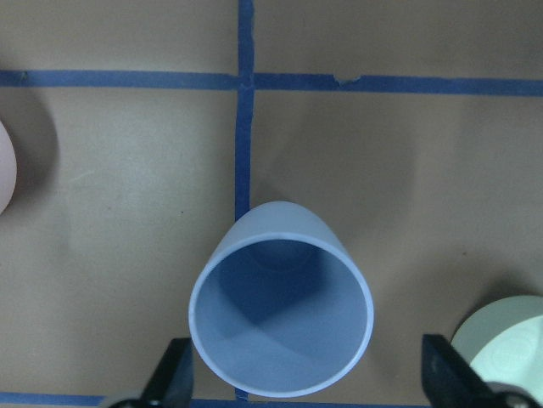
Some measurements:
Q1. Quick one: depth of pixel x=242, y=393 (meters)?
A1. It's 0.30 m away.

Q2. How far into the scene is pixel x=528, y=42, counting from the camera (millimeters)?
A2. It's 232 mm away.

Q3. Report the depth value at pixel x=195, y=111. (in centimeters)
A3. Its depth is about 25 cm.

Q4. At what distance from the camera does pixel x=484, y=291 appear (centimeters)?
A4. It's about 27 cm away.

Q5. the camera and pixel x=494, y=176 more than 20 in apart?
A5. No

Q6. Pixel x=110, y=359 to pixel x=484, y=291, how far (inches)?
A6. Close to 11 in.

